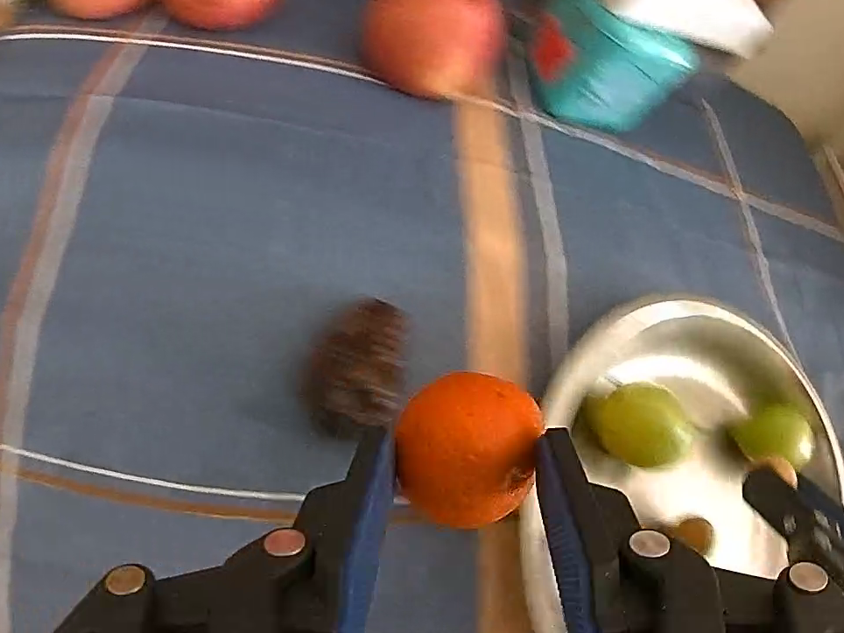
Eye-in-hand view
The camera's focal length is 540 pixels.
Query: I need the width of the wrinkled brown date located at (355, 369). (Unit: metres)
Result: about 0.03 m
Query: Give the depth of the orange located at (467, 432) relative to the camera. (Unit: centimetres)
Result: about 11 cm
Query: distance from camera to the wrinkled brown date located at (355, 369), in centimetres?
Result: about 18 cm
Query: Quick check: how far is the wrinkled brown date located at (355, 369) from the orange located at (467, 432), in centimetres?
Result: about 8 cm
